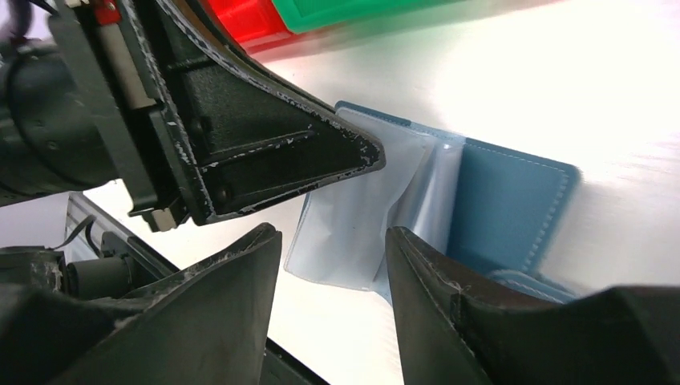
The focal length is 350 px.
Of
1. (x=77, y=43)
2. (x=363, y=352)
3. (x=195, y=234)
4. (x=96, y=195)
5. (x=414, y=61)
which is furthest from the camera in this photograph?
(x=96, y=195)

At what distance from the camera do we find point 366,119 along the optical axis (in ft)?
0.679

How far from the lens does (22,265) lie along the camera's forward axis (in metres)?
0.332

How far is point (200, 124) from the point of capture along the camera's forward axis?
0.138m

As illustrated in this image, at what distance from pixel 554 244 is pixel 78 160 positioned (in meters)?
0.208

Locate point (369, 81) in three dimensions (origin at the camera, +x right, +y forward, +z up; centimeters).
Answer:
(2.0, 22.1, 7.0)

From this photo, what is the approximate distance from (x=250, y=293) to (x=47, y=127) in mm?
105

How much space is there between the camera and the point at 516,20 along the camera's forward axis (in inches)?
6.56

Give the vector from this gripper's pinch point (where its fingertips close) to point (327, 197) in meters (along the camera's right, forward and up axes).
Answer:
(-0.004, 0.079, 0.014)

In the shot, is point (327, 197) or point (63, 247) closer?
point (327, 197)

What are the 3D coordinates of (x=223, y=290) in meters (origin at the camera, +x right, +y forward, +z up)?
(-0.027, 0.081, -0.023)

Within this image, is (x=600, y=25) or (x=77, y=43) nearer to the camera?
(x=77, y=43)

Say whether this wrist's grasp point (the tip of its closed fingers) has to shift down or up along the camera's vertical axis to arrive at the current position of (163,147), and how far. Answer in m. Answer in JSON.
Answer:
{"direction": "up", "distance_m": 0.035}

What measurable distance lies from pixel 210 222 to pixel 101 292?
1.091 feet

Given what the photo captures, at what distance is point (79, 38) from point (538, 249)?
7.84 inches

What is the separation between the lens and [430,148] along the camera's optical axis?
18.7 centimetres

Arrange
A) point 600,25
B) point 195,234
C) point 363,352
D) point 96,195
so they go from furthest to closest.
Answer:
point 96,195 → point 195,234 → point 363,352 → point 600,25

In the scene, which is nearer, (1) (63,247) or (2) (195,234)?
(2) (195,234)

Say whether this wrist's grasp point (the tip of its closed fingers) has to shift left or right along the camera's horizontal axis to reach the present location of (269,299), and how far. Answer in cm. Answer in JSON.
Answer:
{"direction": "left", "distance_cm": 2.3}

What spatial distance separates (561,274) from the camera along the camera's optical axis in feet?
0.504

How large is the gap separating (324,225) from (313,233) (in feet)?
0.041

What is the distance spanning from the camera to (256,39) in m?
0.245

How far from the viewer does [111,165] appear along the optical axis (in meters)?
0.145

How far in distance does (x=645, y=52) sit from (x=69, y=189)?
250 millimetres

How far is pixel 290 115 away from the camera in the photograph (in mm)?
143

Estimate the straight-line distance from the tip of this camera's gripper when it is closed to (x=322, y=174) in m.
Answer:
0.026

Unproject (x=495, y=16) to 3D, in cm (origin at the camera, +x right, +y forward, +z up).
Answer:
(8.0, 17.3, 8.8)
